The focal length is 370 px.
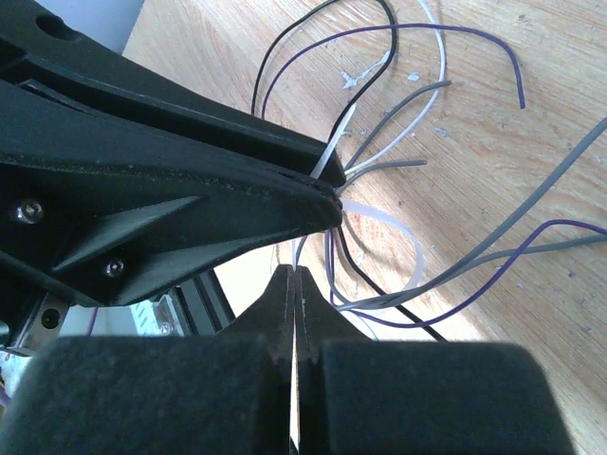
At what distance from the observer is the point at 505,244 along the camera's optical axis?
0.552 feet

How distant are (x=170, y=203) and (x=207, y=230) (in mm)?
14

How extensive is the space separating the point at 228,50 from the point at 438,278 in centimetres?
27.6

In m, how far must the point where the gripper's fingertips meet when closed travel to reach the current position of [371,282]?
0.077

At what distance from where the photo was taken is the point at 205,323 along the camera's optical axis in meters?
0.308

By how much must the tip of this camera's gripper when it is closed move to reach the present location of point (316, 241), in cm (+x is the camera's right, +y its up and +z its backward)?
(1.3, 1.0, -9.3)

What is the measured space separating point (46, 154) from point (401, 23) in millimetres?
209

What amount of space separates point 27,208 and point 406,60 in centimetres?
19.8

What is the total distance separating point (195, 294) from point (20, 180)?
0.246m

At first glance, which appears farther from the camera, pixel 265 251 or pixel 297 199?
pixel 265 251

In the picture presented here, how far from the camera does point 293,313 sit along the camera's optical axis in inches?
3.70

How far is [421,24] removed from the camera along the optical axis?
0.206m

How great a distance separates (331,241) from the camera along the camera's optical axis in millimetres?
234

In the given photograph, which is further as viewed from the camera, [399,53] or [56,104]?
[399,53]

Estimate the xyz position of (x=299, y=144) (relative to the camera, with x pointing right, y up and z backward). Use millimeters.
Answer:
(-2, 23, -102)

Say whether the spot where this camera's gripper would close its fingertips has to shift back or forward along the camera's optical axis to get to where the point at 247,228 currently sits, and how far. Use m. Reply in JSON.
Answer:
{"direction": "back", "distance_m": 0.048}

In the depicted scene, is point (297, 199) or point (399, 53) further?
point (399, 53)

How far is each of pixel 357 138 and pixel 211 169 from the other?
0.159 metres

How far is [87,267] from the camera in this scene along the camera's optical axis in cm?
10.8

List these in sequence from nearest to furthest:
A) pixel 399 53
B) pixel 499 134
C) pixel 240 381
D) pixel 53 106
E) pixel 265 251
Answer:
pixel 240 381 → pixel 53 106 → pixel 499 134 → pixel 399 53 → pixel 265 251

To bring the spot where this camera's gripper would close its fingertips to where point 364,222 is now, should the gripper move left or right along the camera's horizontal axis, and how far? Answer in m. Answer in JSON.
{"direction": "right", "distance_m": 0.040}

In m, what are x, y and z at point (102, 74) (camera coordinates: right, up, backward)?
(-0.049, 0.038, -0.089)

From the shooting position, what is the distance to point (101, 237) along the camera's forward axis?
9.9cm

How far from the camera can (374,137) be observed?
0.221 m

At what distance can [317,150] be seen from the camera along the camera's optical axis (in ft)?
0.339

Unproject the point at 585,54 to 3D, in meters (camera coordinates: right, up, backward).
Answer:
(0.118, 0.074, -0.156)

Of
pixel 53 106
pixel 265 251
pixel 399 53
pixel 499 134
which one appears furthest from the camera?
pixel 265 251
